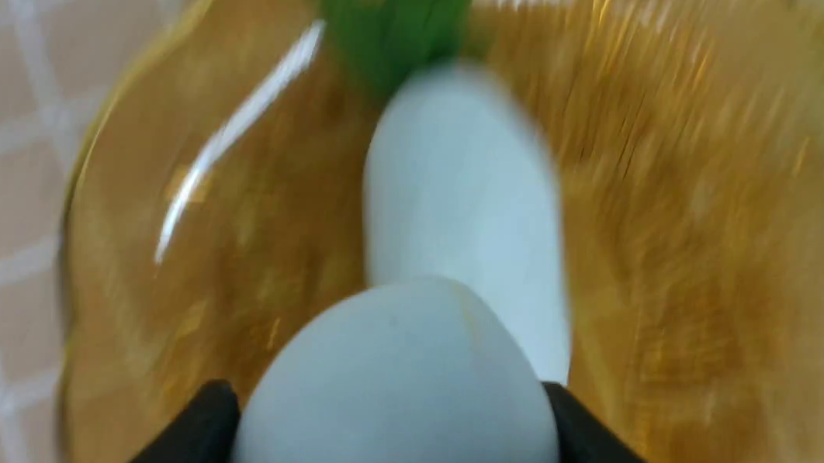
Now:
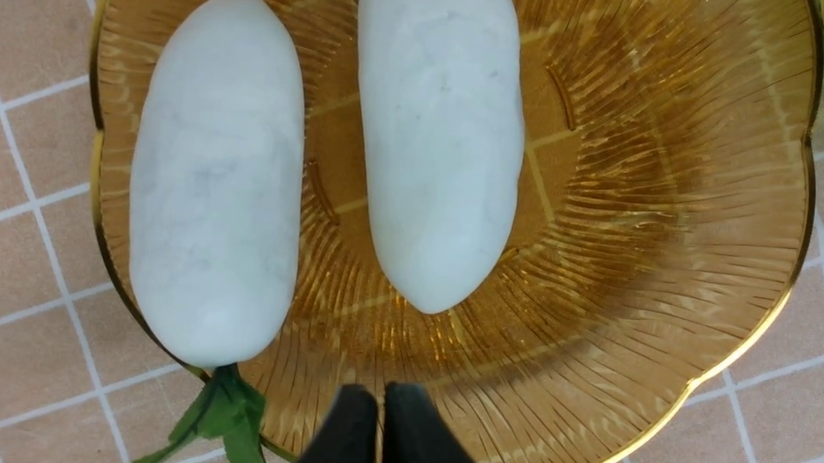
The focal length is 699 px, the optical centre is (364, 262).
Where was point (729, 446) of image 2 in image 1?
out of view
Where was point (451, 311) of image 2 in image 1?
out of view
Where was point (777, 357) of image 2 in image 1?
out of view
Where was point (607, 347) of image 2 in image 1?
out of view
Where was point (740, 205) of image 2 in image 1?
out of view
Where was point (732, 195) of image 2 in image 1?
out of view
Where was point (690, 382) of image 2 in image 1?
out of view
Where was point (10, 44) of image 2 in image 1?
out of view
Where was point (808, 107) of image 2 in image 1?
out of view
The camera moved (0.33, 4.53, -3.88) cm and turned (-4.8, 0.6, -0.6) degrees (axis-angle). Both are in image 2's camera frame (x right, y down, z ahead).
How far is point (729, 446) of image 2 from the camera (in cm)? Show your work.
Same point in image 1: out of view, so can't triangulate
Depth by eye ≈ 28.5 cm
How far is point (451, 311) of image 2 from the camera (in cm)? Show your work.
Same point in image 1: out of view, so can't triangulate
Depth by eye ≈ 26.8 cm
